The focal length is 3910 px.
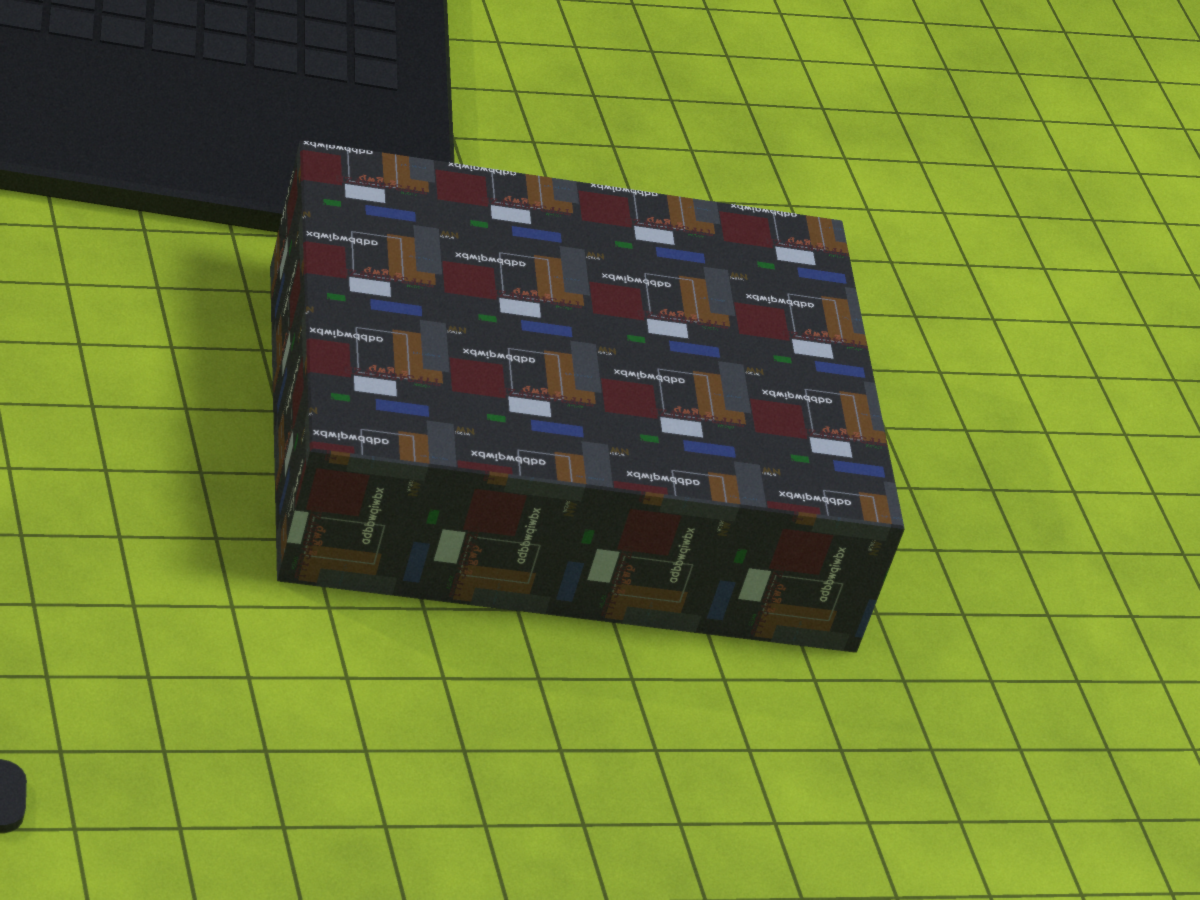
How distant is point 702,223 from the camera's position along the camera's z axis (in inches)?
53.46

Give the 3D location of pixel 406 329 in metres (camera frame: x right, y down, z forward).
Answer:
(-0.063, -0.039, 1.274)

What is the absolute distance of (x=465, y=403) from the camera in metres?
1.25

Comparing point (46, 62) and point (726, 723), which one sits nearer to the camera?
point (726, 723)

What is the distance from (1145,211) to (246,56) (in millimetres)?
360

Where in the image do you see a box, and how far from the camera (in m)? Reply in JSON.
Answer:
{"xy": [574, 402], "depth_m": 1.266}

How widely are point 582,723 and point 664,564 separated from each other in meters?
0.06

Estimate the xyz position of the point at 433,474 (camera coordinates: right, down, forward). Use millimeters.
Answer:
(-52, 8, 1228)

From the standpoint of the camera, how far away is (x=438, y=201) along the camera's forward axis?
1331mm

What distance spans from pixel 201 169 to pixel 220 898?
0.34m

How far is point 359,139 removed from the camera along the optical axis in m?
1.43

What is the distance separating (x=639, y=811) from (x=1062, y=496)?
0.25m

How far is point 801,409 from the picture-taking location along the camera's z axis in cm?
129.2

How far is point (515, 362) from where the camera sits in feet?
4.18

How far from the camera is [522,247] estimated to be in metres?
1.32

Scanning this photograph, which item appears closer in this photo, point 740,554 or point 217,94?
point 740,554

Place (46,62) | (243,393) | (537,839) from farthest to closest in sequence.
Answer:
1. (46,62)
2. (243,393)
3. (537,839)

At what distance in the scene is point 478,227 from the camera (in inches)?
52.17
